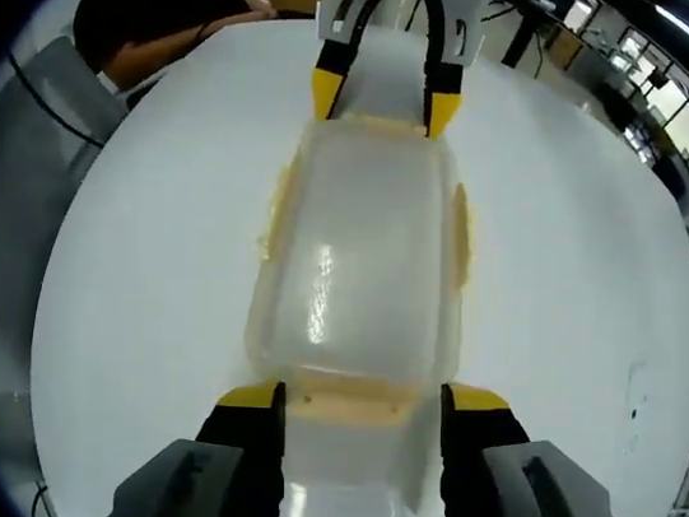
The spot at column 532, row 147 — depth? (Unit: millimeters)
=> 217 mm
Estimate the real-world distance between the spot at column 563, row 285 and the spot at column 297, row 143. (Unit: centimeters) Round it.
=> 23 cm
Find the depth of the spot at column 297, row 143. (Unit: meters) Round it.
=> 0.19 m
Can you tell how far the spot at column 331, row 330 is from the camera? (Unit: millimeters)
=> 129 mm
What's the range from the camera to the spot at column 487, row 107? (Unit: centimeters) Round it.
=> 23 cm
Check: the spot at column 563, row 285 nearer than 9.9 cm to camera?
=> Nope
